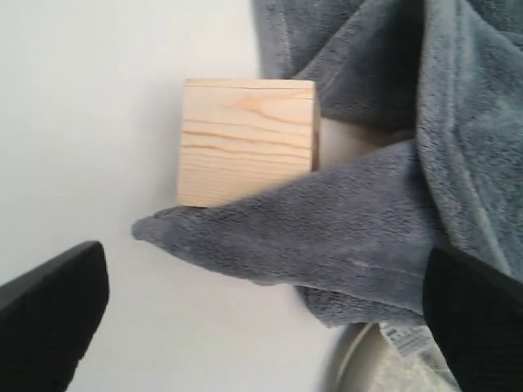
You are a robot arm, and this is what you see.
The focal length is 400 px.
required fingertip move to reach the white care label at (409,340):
Right 10.2 centimeters, then down 12.8 centimeters, then forward 12.1 centimeters
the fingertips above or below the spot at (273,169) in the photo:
Below
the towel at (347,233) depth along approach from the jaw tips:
9.9 centimeters
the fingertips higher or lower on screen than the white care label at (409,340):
Higher
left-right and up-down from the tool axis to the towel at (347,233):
Right 4.8 centimeters, then down 3.3 centimeters
